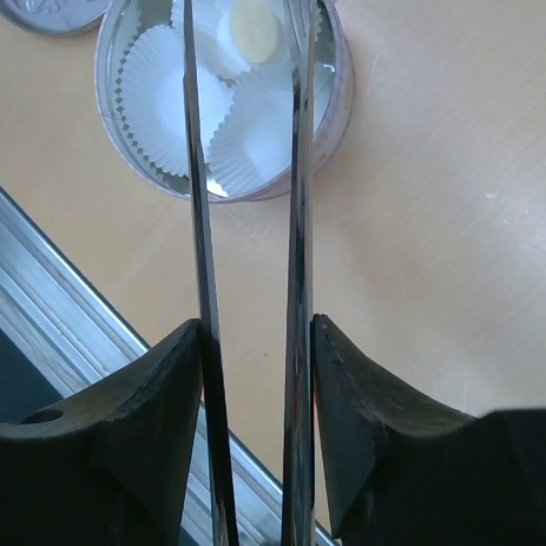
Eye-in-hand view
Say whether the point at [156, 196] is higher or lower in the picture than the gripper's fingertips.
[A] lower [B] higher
[B] higher
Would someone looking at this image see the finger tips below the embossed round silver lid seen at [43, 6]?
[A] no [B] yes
[B] yes
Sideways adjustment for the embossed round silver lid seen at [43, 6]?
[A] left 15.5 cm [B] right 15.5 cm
[A] left 15.5 cm
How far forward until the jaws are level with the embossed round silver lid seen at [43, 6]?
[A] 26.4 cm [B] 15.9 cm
[A] 26.4 cm
